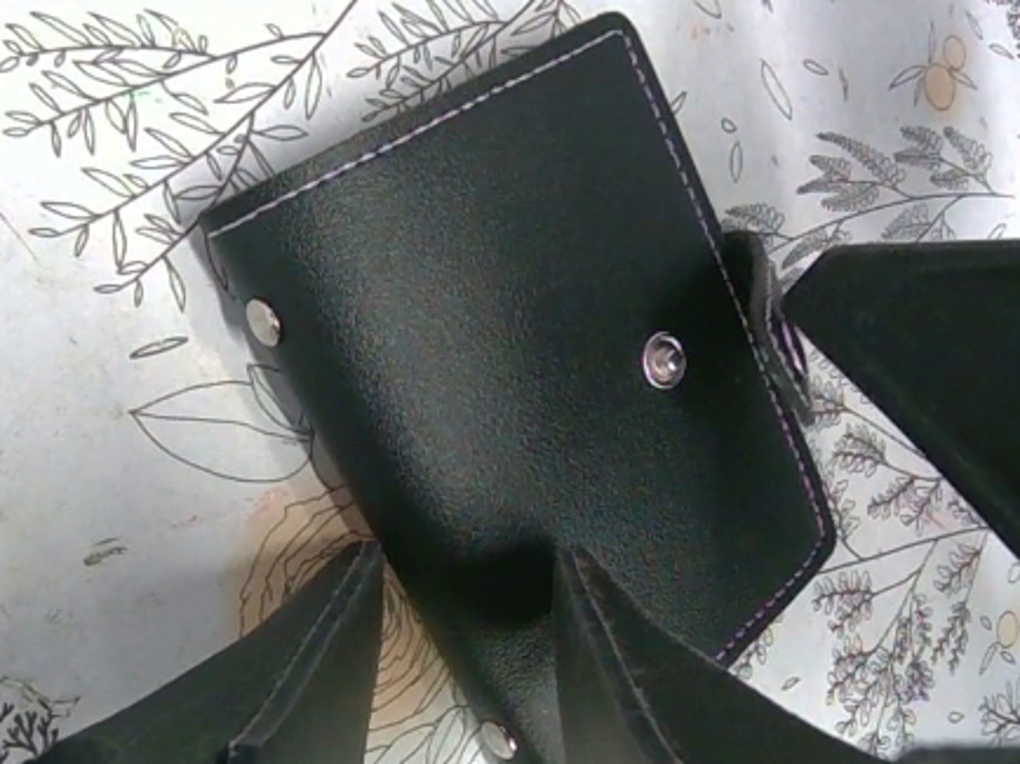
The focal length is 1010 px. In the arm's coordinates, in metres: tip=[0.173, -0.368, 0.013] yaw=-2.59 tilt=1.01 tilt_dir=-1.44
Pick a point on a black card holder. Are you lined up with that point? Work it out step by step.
Black card holder: at (494, 287)
Going straight down, the gripper lands at: (467, 565)
Offset right in the picture ≈ 0.003 m
Offset up in the picture ≈ 0.041 m
Picture right, in the arm's axes = (cos(yaw), sin(yaw)) = (cos(-2.59), sin(-2.59)) = (-0.852, -0.524)
Picture up, in the arm's axes = (-sin(yaw), cos(yaw)) = (0.524, -0.852)
Move = offset right × picture right + offset up × picture up = 0.003 × (-0.852, -0.524) + 0.041 × (0.524, -0.852) = (0.019, -0.037) m
New position = tip + move = (0.173, -0.368) + (0.019, -0.037) = (0.192, -0.405) m
Length of the move = √(0.019² + (-0.037)²) = 0.042 m
Lined up (within 0.02 m)? 0.042 ≥ 0.02, so no
